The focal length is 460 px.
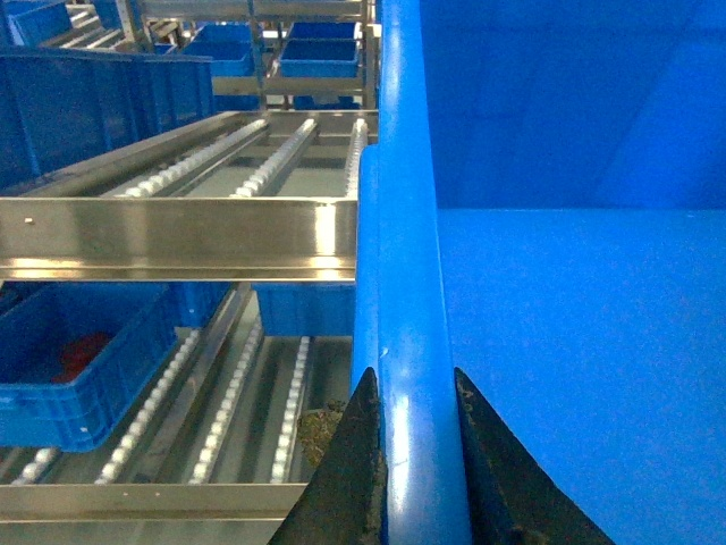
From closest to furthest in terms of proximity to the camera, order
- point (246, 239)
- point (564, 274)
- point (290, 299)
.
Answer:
point (564, 274) → point (246, 239) → point (290, 299)

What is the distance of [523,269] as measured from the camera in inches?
11.38

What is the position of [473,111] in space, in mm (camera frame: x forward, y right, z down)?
(255, 56, -95)

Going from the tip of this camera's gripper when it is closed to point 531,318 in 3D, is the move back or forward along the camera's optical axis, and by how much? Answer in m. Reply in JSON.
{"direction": "forward", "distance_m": 0.174}

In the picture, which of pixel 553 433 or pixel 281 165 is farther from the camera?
pixel 281 165

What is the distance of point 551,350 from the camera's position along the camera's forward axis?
0.869 feet

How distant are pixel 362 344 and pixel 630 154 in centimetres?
26.6

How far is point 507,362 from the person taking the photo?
0.254 meters

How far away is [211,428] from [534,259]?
37.98 inches

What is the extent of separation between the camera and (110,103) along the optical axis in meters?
0.864

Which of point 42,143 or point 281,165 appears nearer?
point 42,143

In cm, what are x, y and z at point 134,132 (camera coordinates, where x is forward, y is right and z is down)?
(95.7, -50.3, -31.4)

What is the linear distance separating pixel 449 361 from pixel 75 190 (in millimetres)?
740

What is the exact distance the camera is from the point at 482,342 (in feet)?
0.842

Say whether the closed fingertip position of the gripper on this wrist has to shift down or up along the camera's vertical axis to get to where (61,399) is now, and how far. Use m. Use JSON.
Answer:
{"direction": "down", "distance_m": 0.191}

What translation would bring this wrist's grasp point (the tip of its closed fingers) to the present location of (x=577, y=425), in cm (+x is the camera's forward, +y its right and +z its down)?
(13.7, 9.8, 5.3)

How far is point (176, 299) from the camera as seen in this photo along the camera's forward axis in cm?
107.7

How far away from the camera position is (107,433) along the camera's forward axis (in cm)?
89.7

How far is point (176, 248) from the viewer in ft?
1.772

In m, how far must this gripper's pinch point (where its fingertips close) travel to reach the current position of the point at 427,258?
0.029

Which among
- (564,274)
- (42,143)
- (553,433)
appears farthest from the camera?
(42,143)

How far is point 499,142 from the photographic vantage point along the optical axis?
27.4cm

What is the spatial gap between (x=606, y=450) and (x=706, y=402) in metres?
0.065

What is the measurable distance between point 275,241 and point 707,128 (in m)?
0.405

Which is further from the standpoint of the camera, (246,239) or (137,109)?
(137,109)

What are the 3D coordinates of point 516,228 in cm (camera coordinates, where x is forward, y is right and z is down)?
(30.2, 9.4, -3.5)

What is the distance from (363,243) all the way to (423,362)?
3.9 cm
